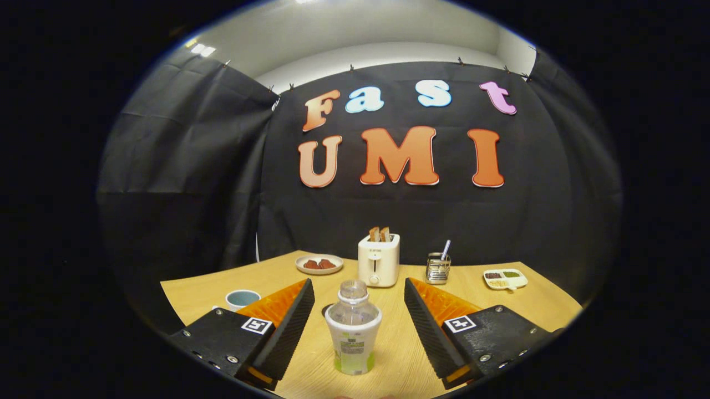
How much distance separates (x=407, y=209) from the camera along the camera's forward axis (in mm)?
712

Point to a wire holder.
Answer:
[438,267]

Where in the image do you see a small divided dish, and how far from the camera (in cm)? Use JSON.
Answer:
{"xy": [505, 279], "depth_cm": 39.1}

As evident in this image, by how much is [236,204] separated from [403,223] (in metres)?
0.941

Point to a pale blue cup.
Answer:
(242, 299)

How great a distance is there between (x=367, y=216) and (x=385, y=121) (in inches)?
20.53

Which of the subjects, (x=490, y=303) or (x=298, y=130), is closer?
(x=490, y=303)

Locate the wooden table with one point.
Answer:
[499,301]

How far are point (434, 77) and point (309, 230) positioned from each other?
3.848 feet

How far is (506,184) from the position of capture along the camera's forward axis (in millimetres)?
555

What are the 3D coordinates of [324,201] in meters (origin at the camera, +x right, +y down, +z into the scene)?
(-0.166, -0.027, 0.866)

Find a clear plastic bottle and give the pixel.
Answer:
(353, 330)

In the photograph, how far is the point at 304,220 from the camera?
911 millimetres

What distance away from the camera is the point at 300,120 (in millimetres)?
984

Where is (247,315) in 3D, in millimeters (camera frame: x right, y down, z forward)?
(-64, 71, 71)

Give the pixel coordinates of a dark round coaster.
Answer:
(327,309)

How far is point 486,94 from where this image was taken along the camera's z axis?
56.7 centimetres

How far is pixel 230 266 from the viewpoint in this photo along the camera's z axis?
2.680 feet

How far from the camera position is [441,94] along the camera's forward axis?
66.3cm

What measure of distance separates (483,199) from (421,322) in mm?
688

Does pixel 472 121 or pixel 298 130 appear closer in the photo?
pixel 472 121

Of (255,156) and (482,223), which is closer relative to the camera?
(482,223)

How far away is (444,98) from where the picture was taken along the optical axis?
660 mm
